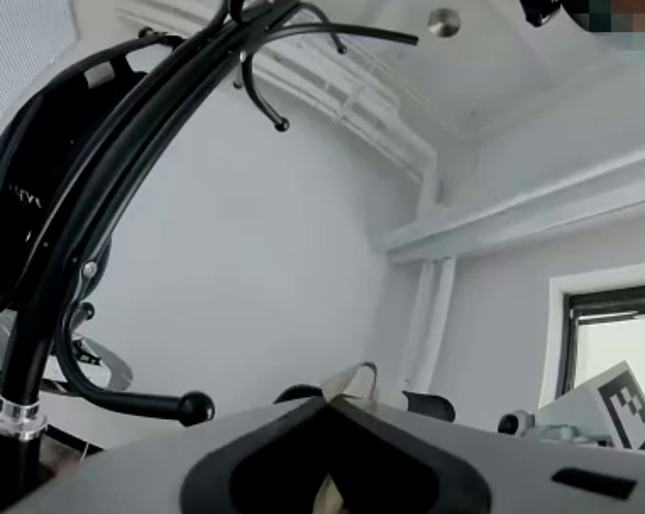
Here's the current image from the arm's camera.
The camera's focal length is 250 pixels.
Input: Find the depth of the spot at [359, 237]. Answer in centimetres.
Output: 194
Input: How far off is the spot at [429, 61] from whoever took this picture (centimetres)?
Output: 162
Input: Range to the spot at [192, 450] (centimetres)?
Output: 6
Input: What distance is the spot at [479, 56] from the camera at (centimetres)?
Output: 142
Input: Distance of the spot at [354, 169] from the lens (centimetres)?
Output: 207
Input: The spot at [518, 320] or the spot at [427, 239]: which one is farther away from the camera?
Output: spot at [427, 239]
Input: how far between the spot at [518, 320] and the spot at [359, 237]
Answer in centimetres.
Output: 121
Input: How long would a straight line from the spot at [192, 450] to the spot at [479, 56] be (centimetres)?
Output: 235
